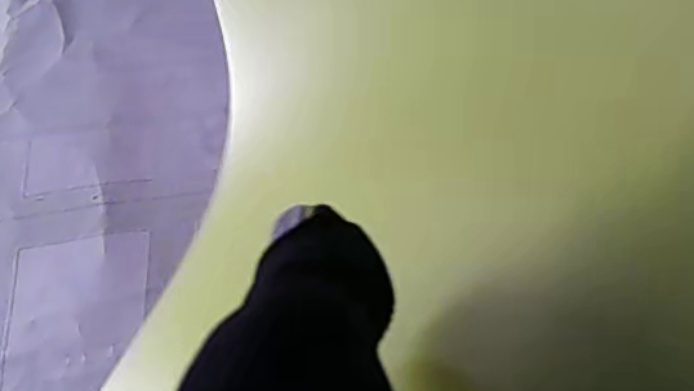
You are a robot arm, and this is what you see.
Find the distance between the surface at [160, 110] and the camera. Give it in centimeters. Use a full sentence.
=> In this image, the depth of the surface at [160, 110] is roughly 71.8 cm.
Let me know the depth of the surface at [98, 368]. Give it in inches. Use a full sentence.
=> The surface at [98, 368] is at a depth of 24.8 in.
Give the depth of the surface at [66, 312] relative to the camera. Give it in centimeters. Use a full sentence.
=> Relative to the camera, the surface at [66, 312] sits at a depth of 66.2 cm.
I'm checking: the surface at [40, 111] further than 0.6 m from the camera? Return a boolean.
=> True
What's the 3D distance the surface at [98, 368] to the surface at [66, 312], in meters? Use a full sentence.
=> Measured point to point, the surface at [98, 368] and the surface at [66, 312] are 0.062 m apart.
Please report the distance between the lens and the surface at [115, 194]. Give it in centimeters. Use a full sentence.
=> The surface at [115, 194] lies at roughly 69.4 cm from the camera.
